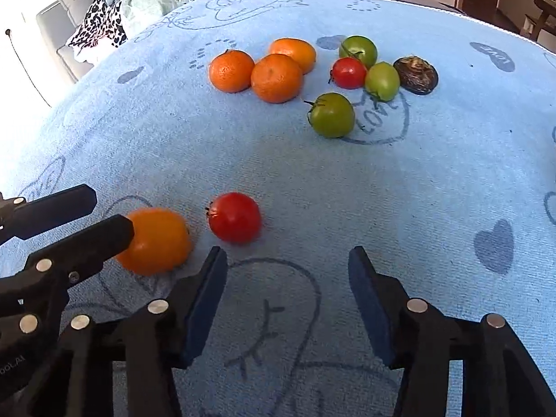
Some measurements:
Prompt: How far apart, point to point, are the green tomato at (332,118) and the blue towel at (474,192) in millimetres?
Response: 105 millimeters

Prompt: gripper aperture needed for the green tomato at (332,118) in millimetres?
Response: 30 millimeters

